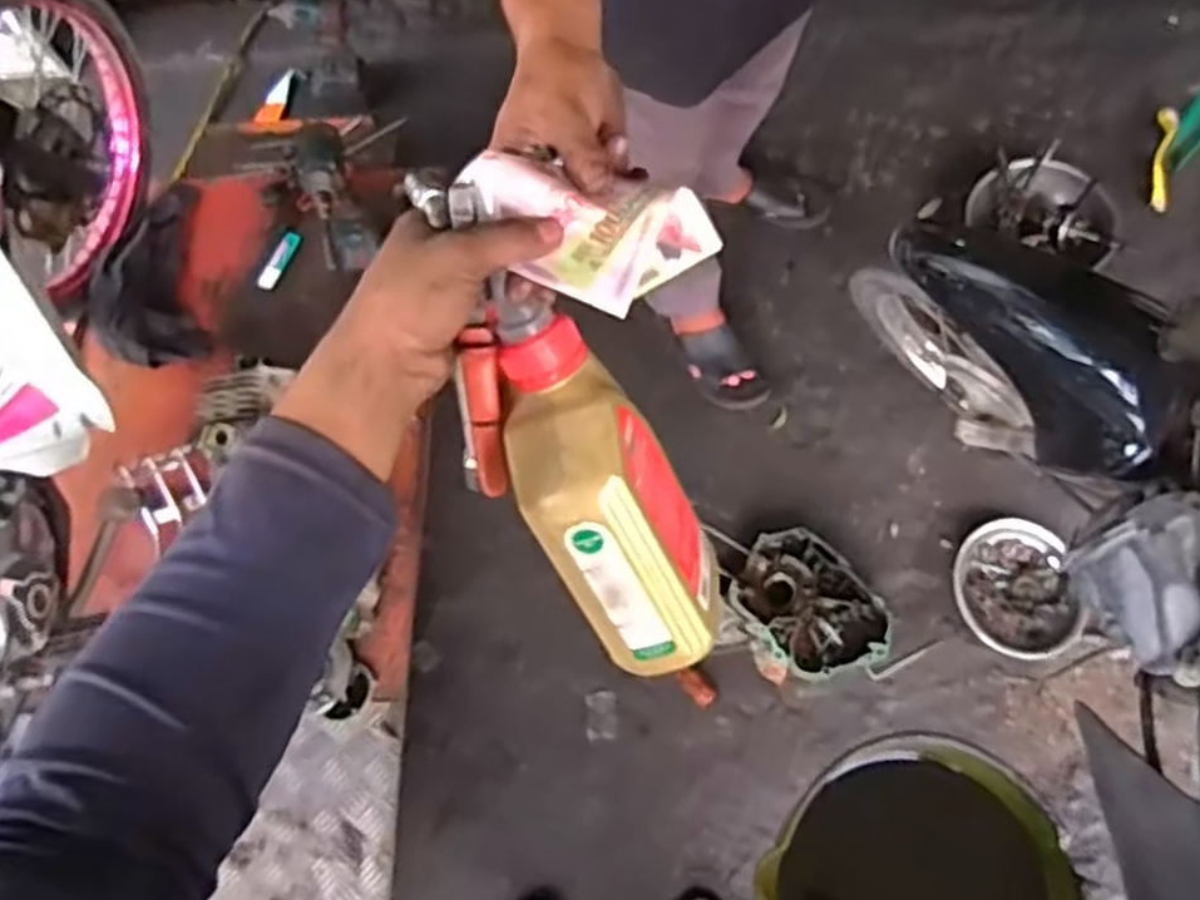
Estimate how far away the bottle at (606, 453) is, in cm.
52.0
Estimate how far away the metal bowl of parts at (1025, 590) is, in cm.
150.0
